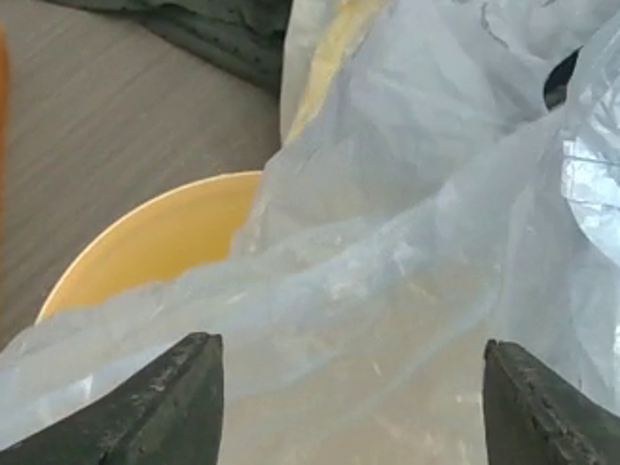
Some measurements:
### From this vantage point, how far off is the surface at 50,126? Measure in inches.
27.2 in

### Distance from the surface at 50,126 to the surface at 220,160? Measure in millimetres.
142 mm

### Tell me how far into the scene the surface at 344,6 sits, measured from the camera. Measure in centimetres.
59.2 cm

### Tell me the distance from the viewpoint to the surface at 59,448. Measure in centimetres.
9.2 cm

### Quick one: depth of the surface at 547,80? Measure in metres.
0.271 m

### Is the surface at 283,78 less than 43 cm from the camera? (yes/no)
no

